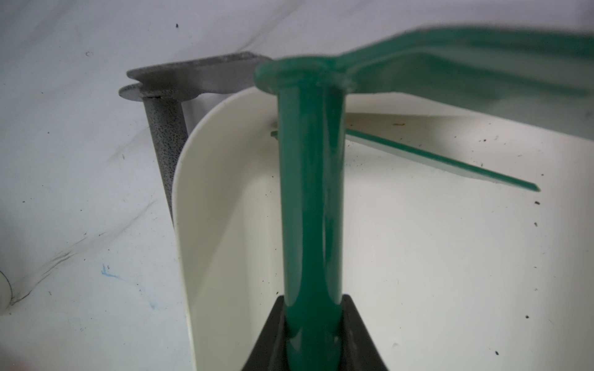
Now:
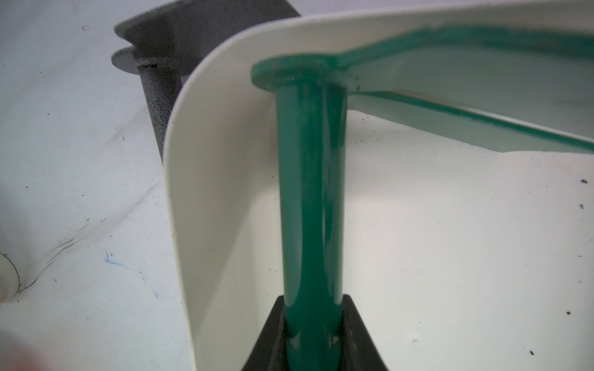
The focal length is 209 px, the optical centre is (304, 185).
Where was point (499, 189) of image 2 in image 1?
[467, 209]
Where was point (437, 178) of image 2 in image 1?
[414, 199]
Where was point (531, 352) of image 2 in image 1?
[496, 353]
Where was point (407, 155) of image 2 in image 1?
[387, 178]
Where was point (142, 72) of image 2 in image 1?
[146, 102]
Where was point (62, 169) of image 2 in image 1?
[60, 185]
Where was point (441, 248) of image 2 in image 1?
[417, 261]
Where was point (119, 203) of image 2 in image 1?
[117, 218]
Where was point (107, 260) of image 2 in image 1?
[103, 272]
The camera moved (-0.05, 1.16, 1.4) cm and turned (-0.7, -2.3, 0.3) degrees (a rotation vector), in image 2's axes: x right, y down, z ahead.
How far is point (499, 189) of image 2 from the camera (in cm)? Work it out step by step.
In image 1: (467, 209)
Lens distortion: small
Corrected for the turn = (467, 209) rotated by (0.7, 2.3, -0.3) degrees = (481, 206)
Shift in x = 481 - 499 = -18 px
Pixels from centre = 481 - 304 = 177 px
Depth = (focal length · move right - pixels from centre · move ahead) / shift = (209 · (-0.05) - 177 · 1.4) / (-18) = (-10.45 - 247.8) / (-18) = -258.25 / (-18) = 14.3 cm
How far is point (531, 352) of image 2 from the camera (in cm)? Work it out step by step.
In image 1: (496, 353)
Lens distortion: small, but non-square pixels can throw off triangulation
Depth by eye ≈ 15.0 cm
